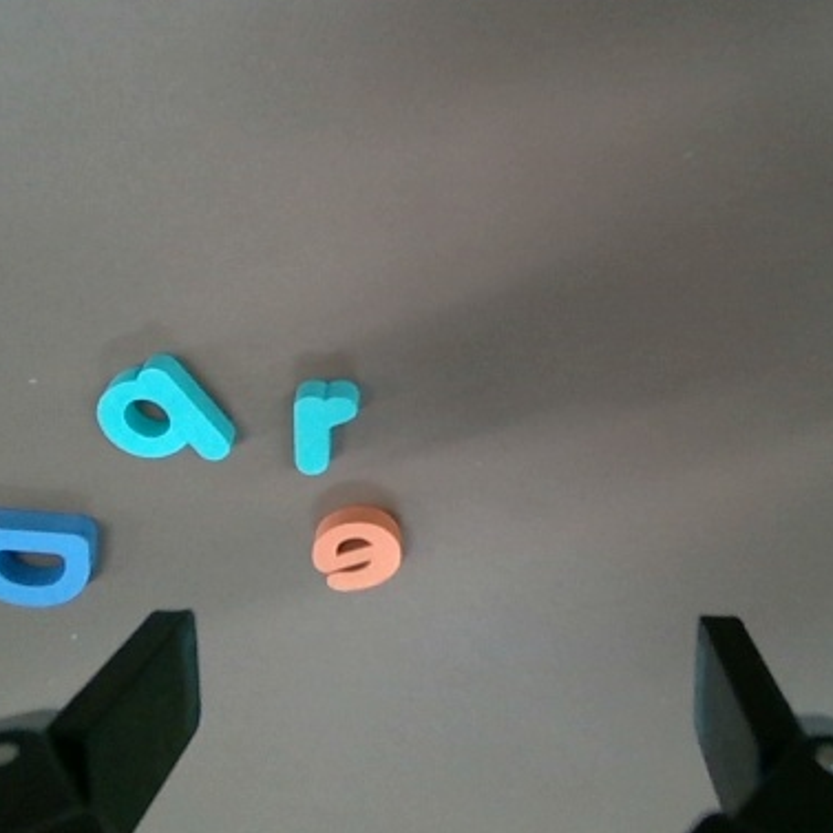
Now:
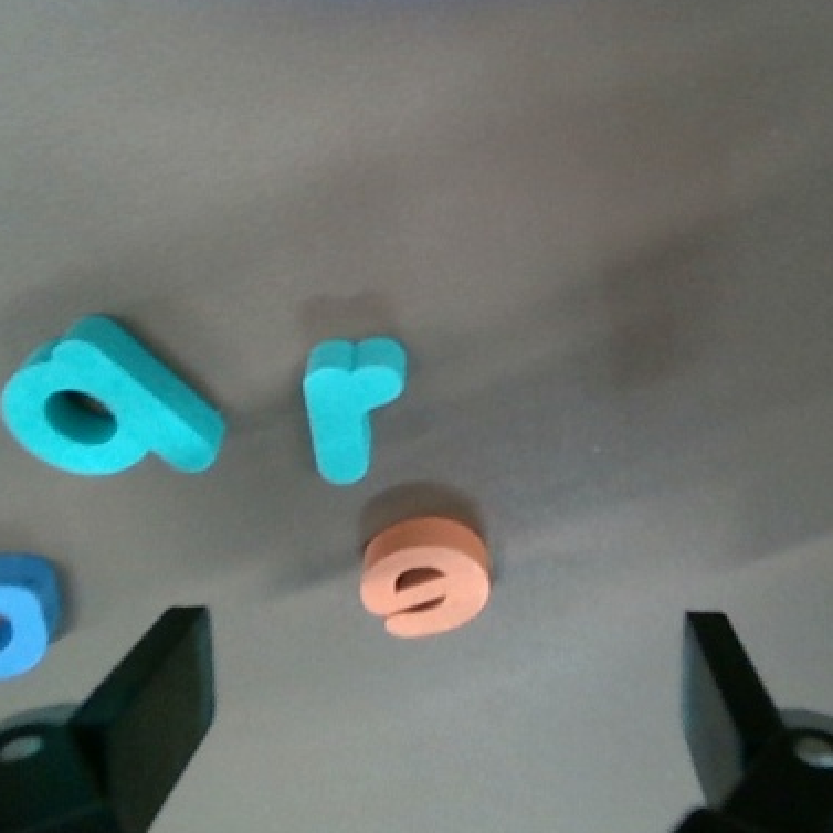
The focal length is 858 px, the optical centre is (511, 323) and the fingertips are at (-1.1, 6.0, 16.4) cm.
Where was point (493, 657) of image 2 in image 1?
[401, 611]
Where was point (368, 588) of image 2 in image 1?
[317, 551]
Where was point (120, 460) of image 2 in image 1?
[166, 449]
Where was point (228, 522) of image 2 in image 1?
[229, 496]
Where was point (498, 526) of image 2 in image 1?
[411, 514]
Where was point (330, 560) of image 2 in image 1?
[293, 528]
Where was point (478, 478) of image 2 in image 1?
[400, 478]
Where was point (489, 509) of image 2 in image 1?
[406, 501]
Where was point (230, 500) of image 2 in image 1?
[234, 481]
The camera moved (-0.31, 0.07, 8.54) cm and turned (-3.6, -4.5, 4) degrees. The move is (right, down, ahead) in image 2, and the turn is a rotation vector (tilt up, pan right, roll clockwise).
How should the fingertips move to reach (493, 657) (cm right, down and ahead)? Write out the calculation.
Match in image 1: (401, 611)
Lens distortion: small
Without the rotation = (401, 611) rotated by (3.6, 4.5, -4) degrees = (488, 555)
Parallax in y = 555 - 657 = -102 px
Pixels from centre = 555 - 323 = 232 px
Depth = (focal length × move down - pixels from centre × move ahead) / parallax = (858 × 0.07 - 232 × 8.54) / (-102) = (60.06 - 1981.28) / (-102) = -1921.22 / (-102) = 18.8 cm
Right of the camera = (x - centre x) × depth / focal length = (493 - 511) × 18.8 / 858 = -0.4 cm
Down from the camera = (y - centre y) × depth / focal length = (657 - 323) × 18.8 / 858 = 7.3 cm
From the fingertips = (right, down, depth) - fingertips = (-0.4, 7.3, 18.8) - (-1.1, 6.0, 16.4) = (0.7, 1.3, 2.4) cm
Between the fingers? no
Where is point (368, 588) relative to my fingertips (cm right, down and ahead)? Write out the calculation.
Match in image 1: (317, 551)
Lens distortion: small
Without the rotation = (317, 551) rotated by (3.6, 4.5, -4) degrees = (403, 502)
Parallax in y = 502 - 588 = -86 px
Pixels from centre = 502 - 323 = 179 px
Depth = (focal length × move down - pixels from centre × move ahead) / parallax = (858 × 0.07 - 179 × 8.54) / (-86) = (60.06 - 1528.66) / (-86) = -1468.6 / (-86) = 17.1 cm
Right of the camera = (x - centre x) × depth / focal length = (368 - 511) × 17.1 / 858 = -2.9 cm
Down from the camera = (y - centre y) × depth / focal length = (588 - 323) × 17.1 / 858 = 5.3 cm
From the fingertips = (right, down, depth) - fingertips = (-2.9, 5.3, 17.1) - (-1.1, 6.0, 16.4) = (-1.8, -0.7, 0.7) cm
Between the fingers? maybe
